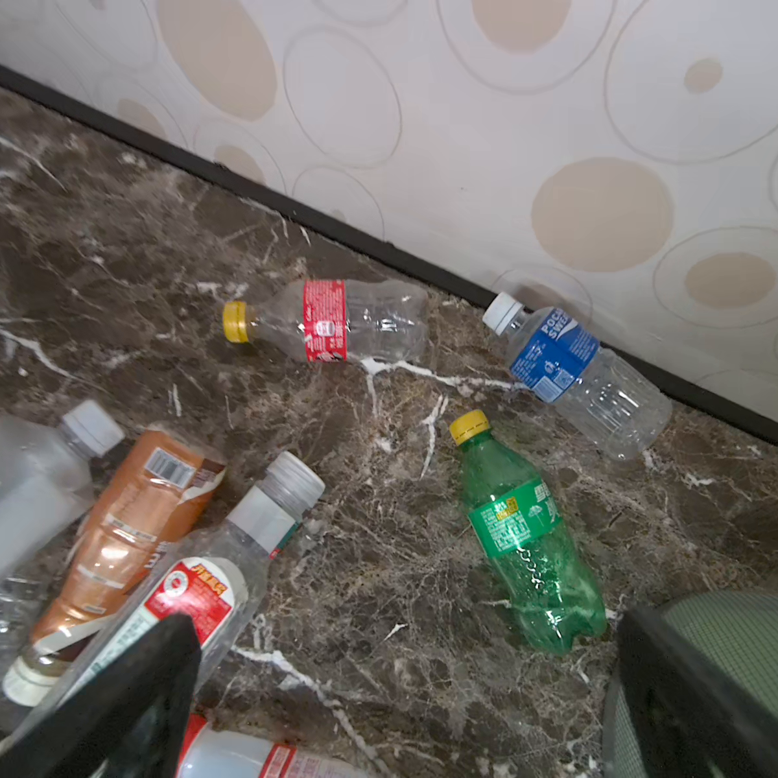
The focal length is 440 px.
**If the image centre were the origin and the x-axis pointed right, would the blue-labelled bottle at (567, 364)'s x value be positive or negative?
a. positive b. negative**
a

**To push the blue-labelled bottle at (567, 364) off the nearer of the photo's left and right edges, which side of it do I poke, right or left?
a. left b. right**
a

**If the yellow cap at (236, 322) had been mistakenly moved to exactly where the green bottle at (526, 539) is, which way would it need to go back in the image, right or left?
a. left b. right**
a

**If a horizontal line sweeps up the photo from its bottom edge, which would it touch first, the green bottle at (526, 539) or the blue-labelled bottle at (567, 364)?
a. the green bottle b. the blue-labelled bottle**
a

